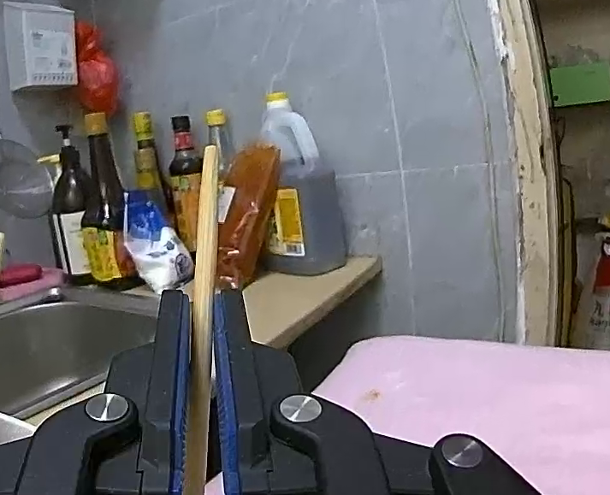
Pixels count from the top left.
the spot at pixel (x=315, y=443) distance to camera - 8 cm
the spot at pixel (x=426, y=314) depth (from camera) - 76 cm
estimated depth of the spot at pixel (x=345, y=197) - 77 cm
